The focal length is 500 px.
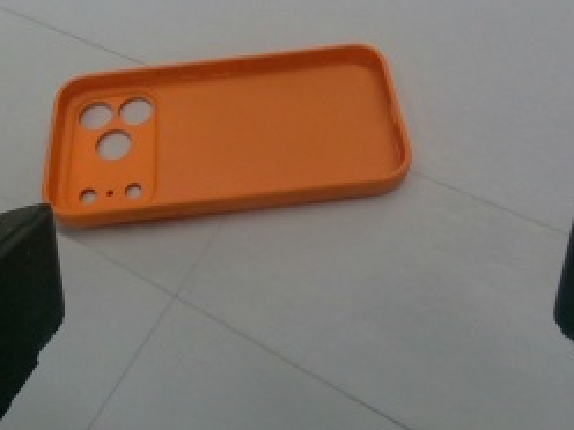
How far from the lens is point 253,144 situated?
22.4 centimetres

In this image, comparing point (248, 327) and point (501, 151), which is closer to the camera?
point (248, 327)

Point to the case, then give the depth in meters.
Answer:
(234, 132), 0.227 meters

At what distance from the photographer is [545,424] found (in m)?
0.172

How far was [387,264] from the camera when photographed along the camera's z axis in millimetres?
198

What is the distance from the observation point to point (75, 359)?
0.189 m

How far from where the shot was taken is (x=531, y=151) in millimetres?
216

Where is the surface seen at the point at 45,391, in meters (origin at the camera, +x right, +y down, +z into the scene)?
(-0.090, 0.066, 0.185)

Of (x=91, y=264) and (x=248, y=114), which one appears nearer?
(x=91, y=264)

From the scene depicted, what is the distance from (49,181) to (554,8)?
0.254 meters

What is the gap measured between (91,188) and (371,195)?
0.122m

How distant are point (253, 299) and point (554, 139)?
0.144 meters

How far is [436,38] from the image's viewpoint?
246 millimetres

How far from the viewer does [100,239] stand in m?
0.210

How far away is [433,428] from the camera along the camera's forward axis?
17.3cm

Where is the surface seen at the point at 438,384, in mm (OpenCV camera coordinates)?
(52, 59, 179)

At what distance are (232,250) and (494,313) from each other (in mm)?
101
